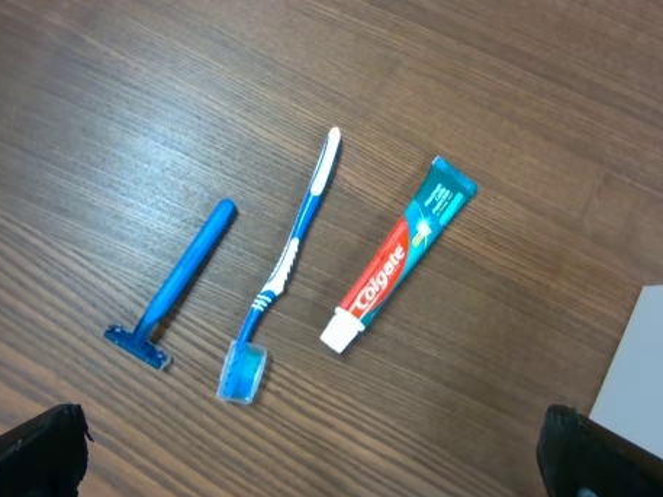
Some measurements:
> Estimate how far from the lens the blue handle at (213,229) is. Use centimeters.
29.5 centimetres
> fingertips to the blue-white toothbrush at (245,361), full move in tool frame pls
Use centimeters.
4.2 centimetres to the left, 10.8 centimetres down and 16.0 centimetres forward
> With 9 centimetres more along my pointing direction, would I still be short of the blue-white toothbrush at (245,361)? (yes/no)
Yes
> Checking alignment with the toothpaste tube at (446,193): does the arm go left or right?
Right
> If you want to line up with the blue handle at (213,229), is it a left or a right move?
Left
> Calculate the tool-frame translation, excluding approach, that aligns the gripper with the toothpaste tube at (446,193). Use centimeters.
8.6 centimetres to the right and 2.3 centimetres down
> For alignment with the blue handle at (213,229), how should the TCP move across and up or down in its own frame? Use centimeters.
6.3 centimetres to the left and 3.9 centimetres down
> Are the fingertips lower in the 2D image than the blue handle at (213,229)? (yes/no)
Yes
